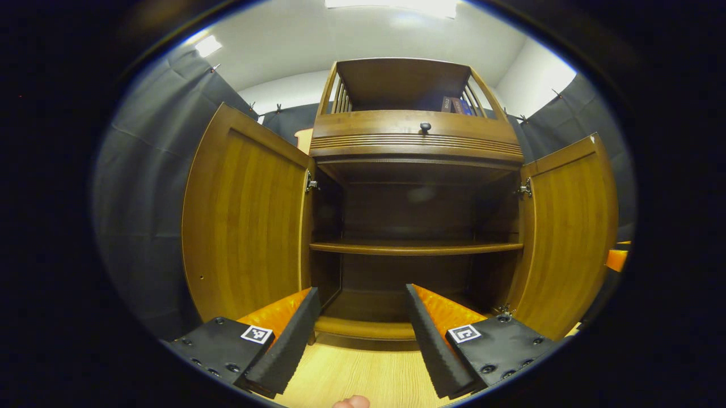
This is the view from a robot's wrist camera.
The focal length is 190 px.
* **pixel x=264, y=94 depth beyond pixel x=495, y=135 (inches):** 41.1
* **Euclidean pixel x=264, y=94–pixel x=466, y=249 (inches):** 87.9
* **more distant of pixel x=503, y=138 / pixel x=472, y=216:** pixel x=472, y=216
* **farther item, pixel x=387, y=148 vs pixel x=269, y=239:** pixel x=387, y=148
